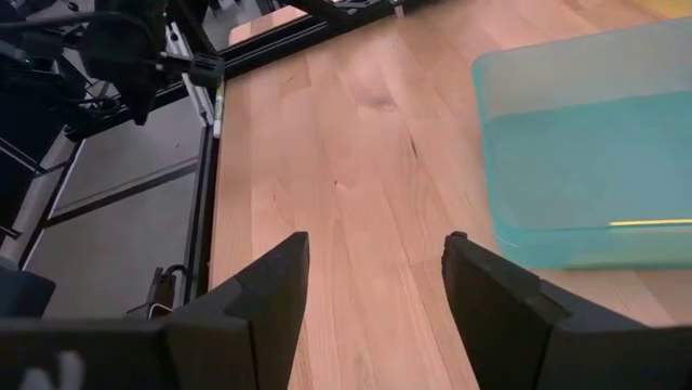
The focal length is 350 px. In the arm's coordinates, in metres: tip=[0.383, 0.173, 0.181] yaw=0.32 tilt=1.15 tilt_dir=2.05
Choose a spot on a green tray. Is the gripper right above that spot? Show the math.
Green tray: pixel (595, 163)
Going straight down, the gripper lands: below the image
Gap right in the image: about 0.152 m
Gap up in the image: about 0.158 m
Image right, in the arm's axes = (cos(yaw), sin(yaw)) = (cos(0.32), sin(0.32)) = (0.949, 0.315)
Image up, in the arm's axes = (-sin(yaw), cos(yaw)) = (-0.315, 0.949)
Move = gap right * image right + gap up * image up = 0.152 * (0.949, 0.315) + 0.158 * (-0.315, 0.949) = (0.094, 0.198) m
Goal = tip + move = (0.383, 0.173) + (0.094, 0.198) = (0.477, 0.371) m
Distance to move = sqrt(0.094^2 + 0.198^2) = 0.219 m
Lined up (within 0.02 m)? 0.219 >= 0.02, so no
